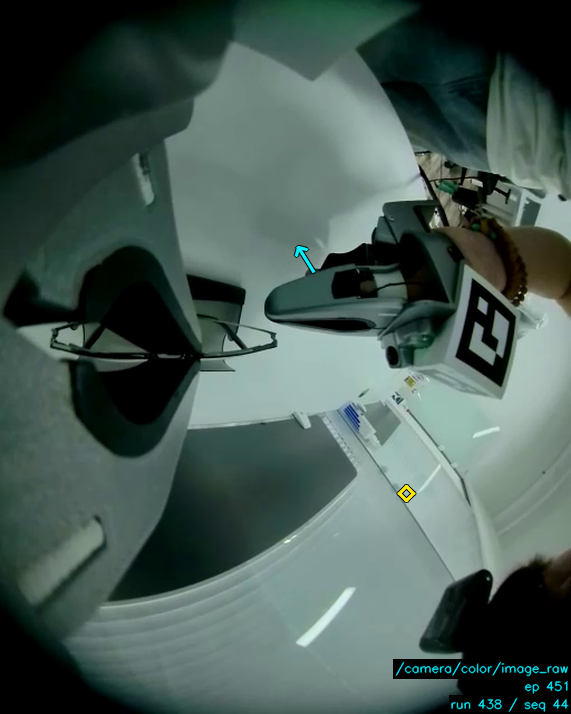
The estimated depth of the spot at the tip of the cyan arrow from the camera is 17.2 centimeters.
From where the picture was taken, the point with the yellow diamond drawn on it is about 52.0 centimeters away.
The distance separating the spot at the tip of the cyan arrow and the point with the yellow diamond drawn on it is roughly 94.5 centimeters.
